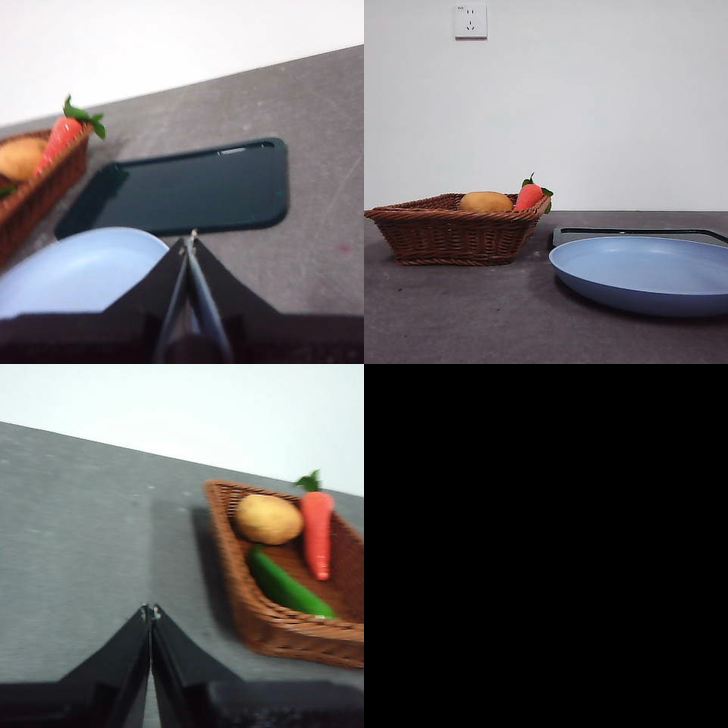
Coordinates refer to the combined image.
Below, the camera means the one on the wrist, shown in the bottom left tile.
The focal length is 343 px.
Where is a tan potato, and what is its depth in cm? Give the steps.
Position in the image: (269, 519)
Edge pixels: (234, 514), (303, 525)
Span in pixels = sqrt((303 - 234)^2 + (525 - 514)^2) = 70 px
True span: about 9.1 cm
Depth = focal length * true span / span in pixels = 343 * 9.1 / 70 = 44.6 cm
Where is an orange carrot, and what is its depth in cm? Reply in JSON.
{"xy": [317, 532], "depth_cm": 43.6}
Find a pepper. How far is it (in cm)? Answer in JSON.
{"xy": [288, 588], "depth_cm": 33.1}
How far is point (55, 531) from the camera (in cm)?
39.2
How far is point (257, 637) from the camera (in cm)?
28.5
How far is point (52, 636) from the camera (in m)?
0.27
